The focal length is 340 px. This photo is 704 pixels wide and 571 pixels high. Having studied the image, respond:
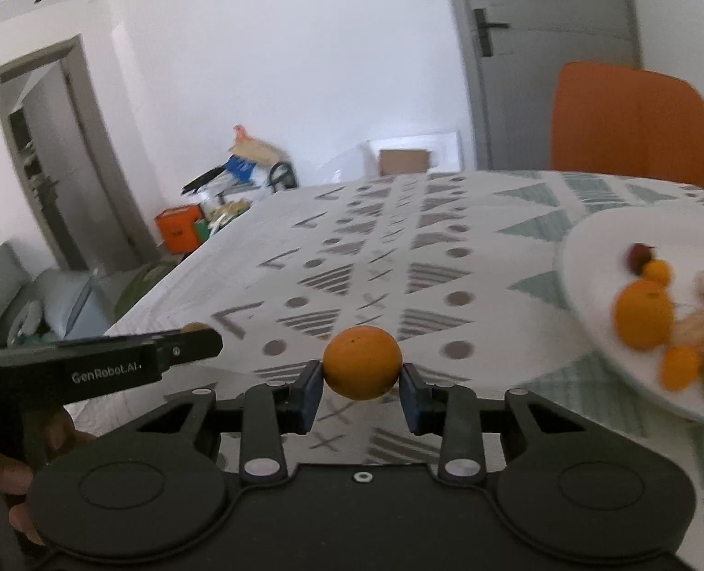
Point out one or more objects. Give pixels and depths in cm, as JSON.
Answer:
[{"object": "white plate", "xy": [596, 241], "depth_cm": 20.0}, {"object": "dark red fruit", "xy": [639, 255], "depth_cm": 18.6}]

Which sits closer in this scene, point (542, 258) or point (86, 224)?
point (542, 258)

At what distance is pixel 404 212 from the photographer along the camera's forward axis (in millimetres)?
361

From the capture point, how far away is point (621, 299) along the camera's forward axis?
0.492ft

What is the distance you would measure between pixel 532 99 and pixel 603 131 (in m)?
0.97

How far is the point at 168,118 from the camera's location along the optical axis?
6.176ft

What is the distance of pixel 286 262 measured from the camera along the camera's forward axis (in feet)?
1.07

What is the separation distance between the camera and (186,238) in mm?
2257

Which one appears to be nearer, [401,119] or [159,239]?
[401,119]

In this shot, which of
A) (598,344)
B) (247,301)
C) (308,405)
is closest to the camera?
(308,405)

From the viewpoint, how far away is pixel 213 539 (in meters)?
0.04

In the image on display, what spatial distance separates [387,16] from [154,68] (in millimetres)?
1576

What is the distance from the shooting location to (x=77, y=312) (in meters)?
1.12

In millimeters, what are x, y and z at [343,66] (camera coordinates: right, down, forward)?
(-52, -1070, 1424)

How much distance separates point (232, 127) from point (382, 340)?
206.4 cm

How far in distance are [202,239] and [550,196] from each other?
2244mm

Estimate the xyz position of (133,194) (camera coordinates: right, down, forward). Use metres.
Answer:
(-1.674, -0.691, 2.166)

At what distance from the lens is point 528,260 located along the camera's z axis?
243 millimetres
